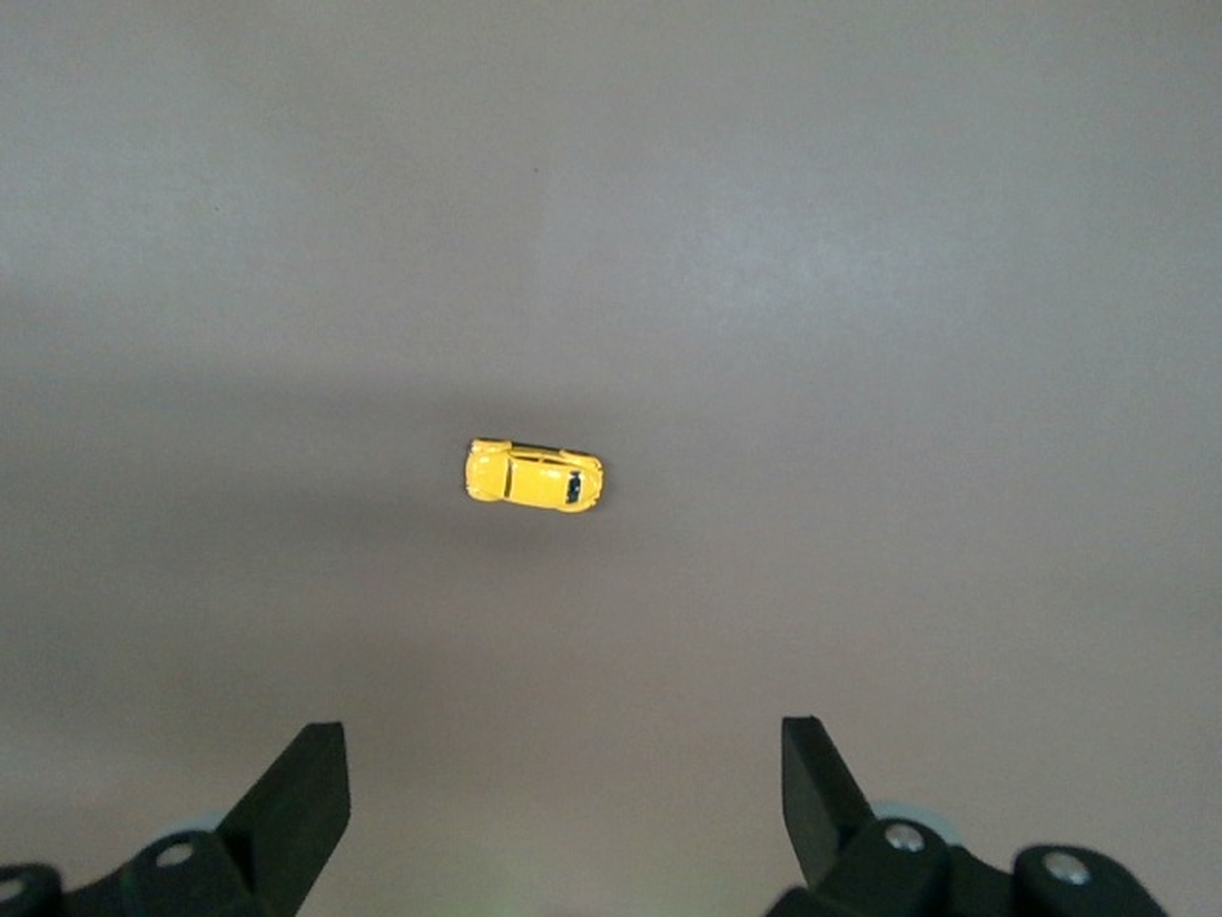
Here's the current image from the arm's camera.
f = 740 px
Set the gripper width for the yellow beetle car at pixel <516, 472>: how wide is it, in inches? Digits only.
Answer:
1.8
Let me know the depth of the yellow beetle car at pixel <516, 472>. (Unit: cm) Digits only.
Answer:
54.7
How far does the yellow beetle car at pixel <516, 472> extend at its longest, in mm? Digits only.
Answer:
103
